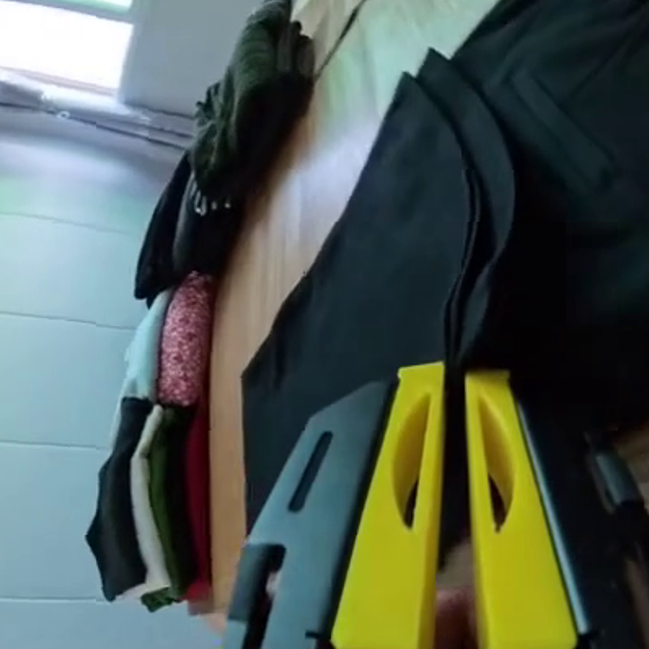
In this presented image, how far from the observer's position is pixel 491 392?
0.330 feet

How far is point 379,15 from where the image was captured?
1.682ft

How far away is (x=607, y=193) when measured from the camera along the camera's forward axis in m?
0.152

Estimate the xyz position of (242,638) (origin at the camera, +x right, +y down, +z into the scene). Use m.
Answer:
(-0.016, 0.048, 0.063)

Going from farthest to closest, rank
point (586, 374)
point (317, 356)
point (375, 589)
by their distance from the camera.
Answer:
point (317, 356) > point (586, 374) > point (375, 589)

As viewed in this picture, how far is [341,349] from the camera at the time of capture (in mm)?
330

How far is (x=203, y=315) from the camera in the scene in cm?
101.0

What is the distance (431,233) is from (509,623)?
222mm

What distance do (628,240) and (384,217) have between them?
181 mm

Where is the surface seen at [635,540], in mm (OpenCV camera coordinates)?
(50, 36, 57)

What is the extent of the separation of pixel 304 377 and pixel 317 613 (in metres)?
0.328

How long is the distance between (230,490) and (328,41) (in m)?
0.709

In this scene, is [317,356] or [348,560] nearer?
[348,560]

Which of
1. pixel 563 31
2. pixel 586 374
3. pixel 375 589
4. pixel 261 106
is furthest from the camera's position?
pixel 261 106

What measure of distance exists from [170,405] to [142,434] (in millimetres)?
88

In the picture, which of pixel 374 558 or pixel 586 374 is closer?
pixel 374 558

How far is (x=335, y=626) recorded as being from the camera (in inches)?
2.32

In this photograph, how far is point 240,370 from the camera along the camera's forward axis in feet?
2.287

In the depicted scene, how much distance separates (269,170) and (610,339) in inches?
28.91

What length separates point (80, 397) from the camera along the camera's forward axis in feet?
5.249

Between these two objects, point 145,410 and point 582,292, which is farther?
point 145,410

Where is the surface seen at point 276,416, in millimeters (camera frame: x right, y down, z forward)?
(-48, 86, 434)

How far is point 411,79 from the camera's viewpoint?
0.973 ft
